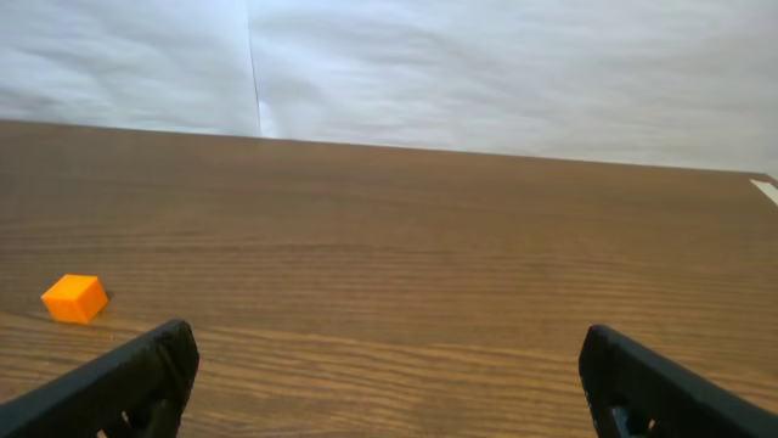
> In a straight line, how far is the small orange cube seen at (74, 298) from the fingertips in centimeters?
31.3 cm.
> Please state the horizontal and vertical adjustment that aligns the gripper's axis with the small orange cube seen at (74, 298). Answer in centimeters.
Left by 24.1 cm, down by 11.9 cm.
